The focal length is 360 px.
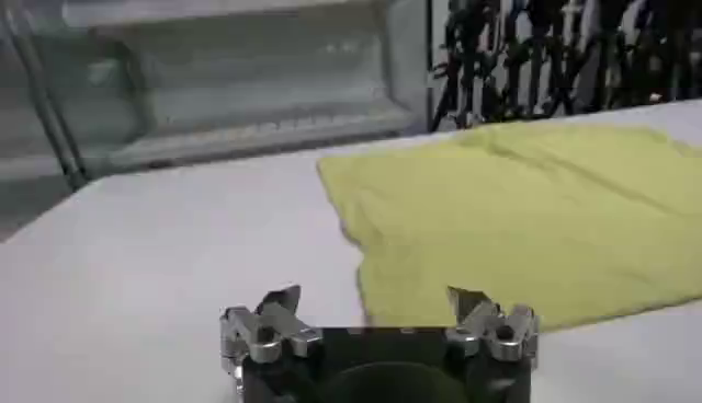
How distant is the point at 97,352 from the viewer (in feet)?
0.84

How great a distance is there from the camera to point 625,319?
23.8 centimetres

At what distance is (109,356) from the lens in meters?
0.25

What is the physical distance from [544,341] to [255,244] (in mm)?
268

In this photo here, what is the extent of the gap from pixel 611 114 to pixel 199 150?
995mm

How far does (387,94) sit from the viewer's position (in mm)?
1369

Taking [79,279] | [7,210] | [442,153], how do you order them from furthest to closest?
[7,210] > [442,153] > [79,279]

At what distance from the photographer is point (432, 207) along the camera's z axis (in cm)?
40.3

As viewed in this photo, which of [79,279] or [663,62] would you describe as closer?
[79,279]

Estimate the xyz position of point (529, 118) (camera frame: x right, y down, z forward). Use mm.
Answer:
(625, -308, 1271)

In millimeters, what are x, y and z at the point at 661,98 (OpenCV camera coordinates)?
(1122, -392, 1301)

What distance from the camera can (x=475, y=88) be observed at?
46.48 inches

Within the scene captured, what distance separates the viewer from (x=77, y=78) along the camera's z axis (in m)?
0.94

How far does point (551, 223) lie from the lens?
1.150 ft

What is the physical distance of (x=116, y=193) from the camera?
54.5 cm

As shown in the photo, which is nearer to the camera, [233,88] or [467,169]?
[467,169]

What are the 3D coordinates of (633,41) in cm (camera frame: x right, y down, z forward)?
(108.1, -63.5, 138.1)

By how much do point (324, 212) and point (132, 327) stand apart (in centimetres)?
21.7

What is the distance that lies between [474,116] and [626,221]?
0.92m

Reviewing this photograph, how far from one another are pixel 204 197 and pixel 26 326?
240 mm

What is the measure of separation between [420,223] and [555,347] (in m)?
0.17

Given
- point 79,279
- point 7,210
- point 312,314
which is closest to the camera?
point 312,314

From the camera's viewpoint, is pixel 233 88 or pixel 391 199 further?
pixel 233 88
